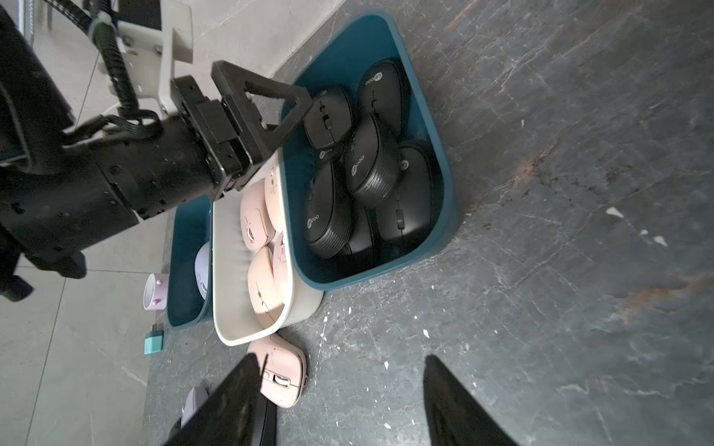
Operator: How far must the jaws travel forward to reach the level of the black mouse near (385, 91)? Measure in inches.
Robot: 8.9 inches along the approach axis.
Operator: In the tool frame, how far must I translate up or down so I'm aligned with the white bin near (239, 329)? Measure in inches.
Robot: The gripper should go 7.0 inches down.
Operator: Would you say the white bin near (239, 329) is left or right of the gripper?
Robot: Left, as far as I can tell.
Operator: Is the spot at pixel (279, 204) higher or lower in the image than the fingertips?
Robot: The spot at pixel (279, 204) is higher in the image.
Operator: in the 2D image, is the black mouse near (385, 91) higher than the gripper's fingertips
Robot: Yes.
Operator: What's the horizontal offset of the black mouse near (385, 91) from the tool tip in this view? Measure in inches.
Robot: Around 1.6 inches to the right.
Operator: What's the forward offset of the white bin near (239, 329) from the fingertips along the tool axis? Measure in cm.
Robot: About 17.4 centimetres along the axis.
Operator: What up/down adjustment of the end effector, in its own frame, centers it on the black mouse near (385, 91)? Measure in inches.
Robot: It's 3.4 inches up.
